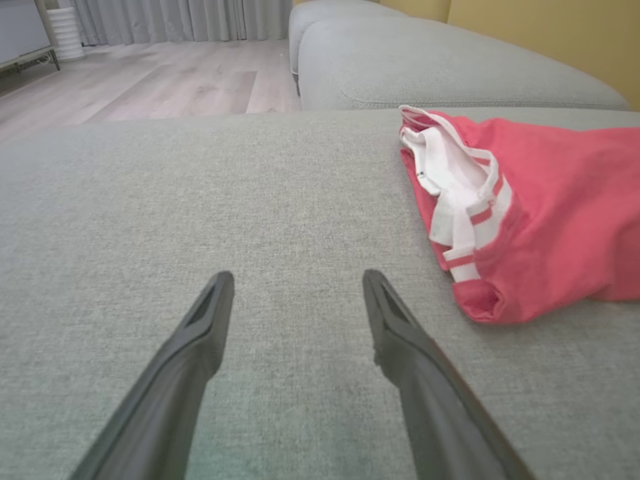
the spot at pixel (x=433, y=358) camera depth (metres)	0.076
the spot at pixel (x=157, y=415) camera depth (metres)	0.058
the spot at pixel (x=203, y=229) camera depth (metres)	0.184
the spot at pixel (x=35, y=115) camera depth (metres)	1.456
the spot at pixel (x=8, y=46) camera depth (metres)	1.724
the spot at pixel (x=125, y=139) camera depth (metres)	0.301
